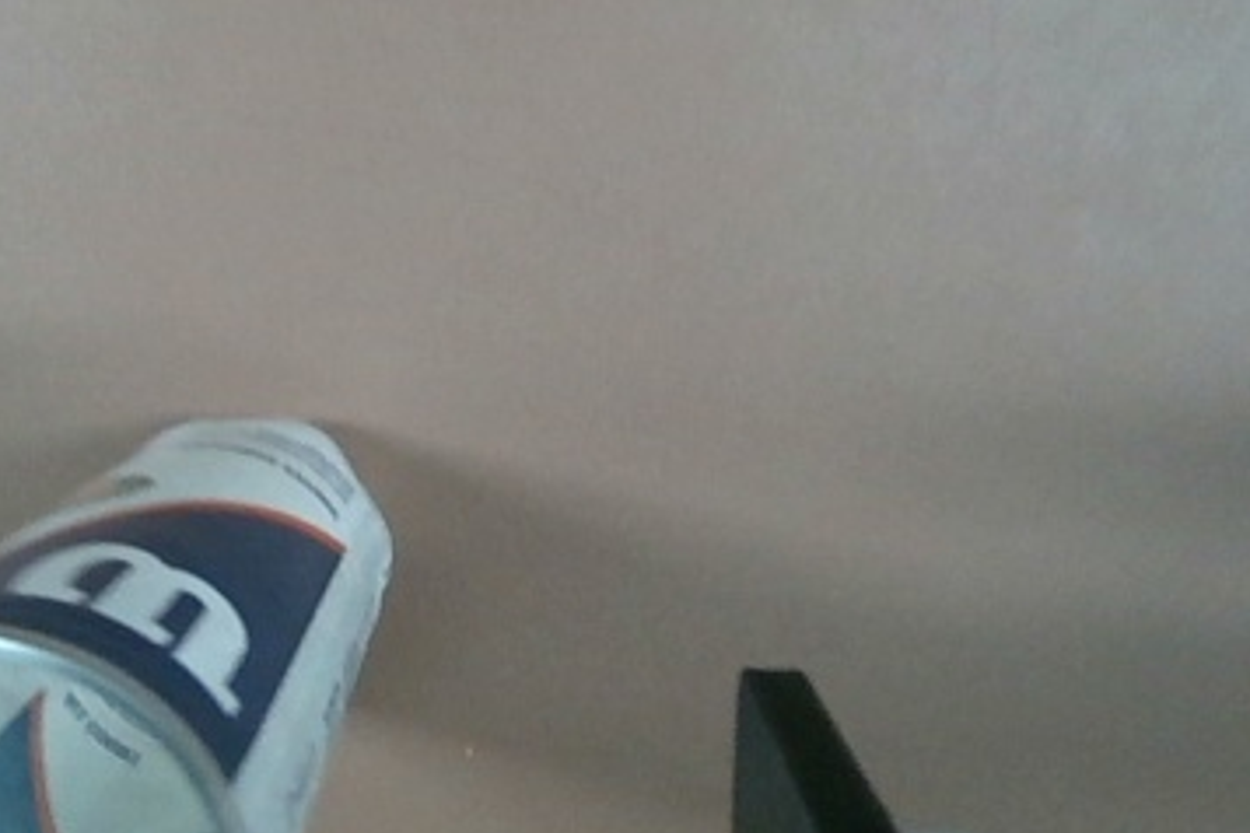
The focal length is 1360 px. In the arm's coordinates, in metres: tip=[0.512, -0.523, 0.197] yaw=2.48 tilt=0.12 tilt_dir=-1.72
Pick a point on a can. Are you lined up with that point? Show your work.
Can: pixel (145, 663)
Where the gripper would land: (434, 478)
Offset right in the picture ≈ -0.024 m
Offset up in the picture ≈ 0.011 m, after correcting for the viewing angle (in raw pixels, the point is below the landing spot)
Picture right, in the arm's axes = (cos(yaw), sin(yaw)) = (cos(2.48), sin(2.48)) = (-0.789, 0.614)
Picture up, in the arm's axes = (-sin(yaw), cos(yaw)) = (-0.614, -0.789)
Move = offset right × picture right + offset up × picture up = -0.024 × (-0.789, 0.614) + 0.011 × (-0.614, -0.789) = (0.012, -0.023) m
Goal = tip + move = (0.512, -0.523) + (0.012, -0.023) = (0.524, -0.546) m
Distance to move = √(0.012² + (-0.023)²) = 0.026 m
Lined up (within 0.02 m)? 0.026 ≥ 0.02, so no
